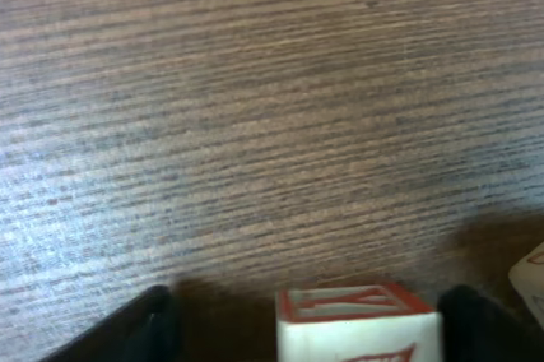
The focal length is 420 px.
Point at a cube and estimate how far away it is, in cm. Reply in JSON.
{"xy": [358, 332], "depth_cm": 8.0}
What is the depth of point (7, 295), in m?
0.099
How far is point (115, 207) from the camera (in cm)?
10.3
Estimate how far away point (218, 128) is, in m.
0.108
